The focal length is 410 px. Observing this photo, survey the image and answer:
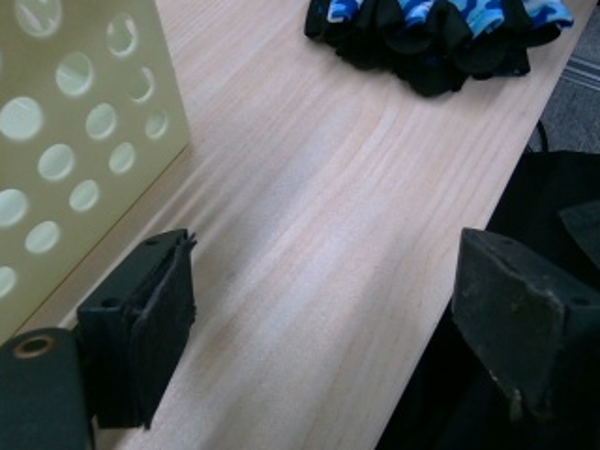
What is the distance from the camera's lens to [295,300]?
12.1 centimetres

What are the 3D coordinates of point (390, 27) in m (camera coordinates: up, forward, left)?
(0.074, 0.152, -0.034)

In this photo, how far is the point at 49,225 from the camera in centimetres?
10.5

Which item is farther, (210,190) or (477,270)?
(210,190)

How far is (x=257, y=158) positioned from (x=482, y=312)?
3.60 inches

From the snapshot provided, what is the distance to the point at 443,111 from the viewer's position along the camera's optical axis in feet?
0.516

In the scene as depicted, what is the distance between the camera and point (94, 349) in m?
0.062

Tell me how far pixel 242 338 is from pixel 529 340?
0.240ft

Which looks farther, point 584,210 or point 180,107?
point 584,210

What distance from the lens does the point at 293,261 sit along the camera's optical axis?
5.00 inches

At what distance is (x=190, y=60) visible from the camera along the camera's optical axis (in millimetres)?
169

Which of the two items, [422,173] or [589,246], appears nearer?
[422,173]

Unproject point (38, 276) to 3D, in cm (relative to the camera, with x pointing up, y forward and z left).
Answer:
(-1.4, 11.0, 7.2)

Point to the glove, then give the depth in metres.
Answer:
[437,38], 0.153 metres

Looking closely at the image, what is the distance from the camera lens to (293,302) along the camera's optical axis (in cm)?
12.1

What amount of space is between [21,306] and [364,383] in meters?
0.097

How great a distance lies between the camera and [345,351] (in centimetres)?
11.4

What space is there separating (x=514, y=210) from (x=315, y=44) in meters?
0.158
